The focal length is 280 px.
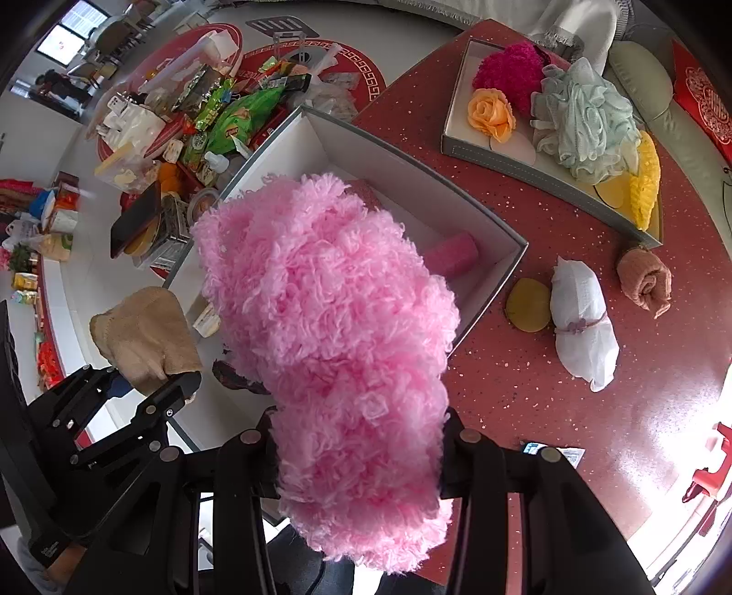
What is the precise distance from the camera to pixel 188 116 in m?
0.41

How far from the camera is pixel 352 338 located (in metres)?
0.07

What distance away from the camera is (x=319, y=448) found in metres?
0.07

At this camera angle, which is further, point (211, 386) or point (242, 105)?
point (242, 105)

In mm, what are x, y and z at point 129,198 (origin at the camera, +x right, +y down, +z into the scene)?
(-668, -331, 565)

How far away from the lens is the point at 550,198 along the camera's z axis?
0.23m

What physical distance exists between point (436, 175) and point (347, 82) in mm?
537

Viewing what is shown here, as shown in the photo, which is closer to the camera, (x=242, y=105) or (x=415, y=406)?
(x=415, y=406)

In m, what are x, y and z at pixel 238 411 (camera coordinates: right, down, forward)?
(-0.136, 0.112, 0.284)

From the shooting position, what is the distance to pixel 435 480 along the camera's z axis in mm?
68

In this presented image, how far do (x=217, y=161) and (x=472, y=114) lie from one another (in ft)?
1.31

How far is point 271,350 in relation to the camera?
0.227 feet

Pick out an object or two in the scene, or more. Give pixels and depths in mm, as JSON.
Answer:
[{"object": "red tabletop", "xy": [572, 412], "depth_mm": 223}, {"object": "pink duster", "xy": [330, 348], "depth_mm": 67}]

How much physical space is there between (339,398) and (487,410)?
0.23 metres

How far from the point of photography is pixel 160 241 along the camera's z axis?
383 mm

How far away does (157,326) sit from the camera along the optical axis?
0.14m

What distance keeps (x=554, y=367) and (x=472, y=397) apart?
0.09 meters

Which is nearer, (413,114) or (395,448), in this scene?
(395,448)
